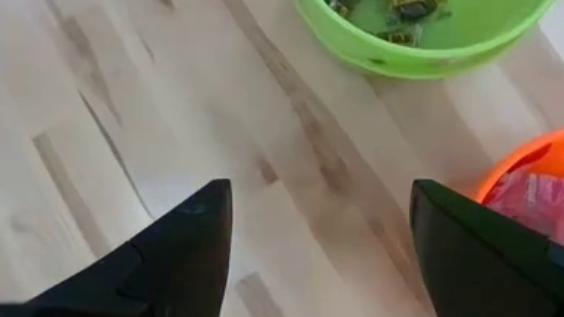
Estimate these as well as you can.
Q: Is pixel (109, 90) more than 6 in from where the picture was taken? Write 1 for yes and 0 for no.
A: 1
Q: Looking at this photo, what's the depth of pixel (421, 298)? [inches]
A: Approximately 13.0 in.
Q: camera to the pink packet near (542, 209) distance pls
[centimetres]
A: Approximately 30.1 cm.
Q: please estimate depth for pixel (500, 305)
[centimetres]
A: Approximately 7.4 cm.
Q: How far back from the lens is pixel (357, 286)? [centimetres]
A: Approximately 33.0 cm.
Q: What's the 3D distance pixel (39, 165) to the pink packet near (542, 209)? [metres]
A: Approximately 0.329 m.
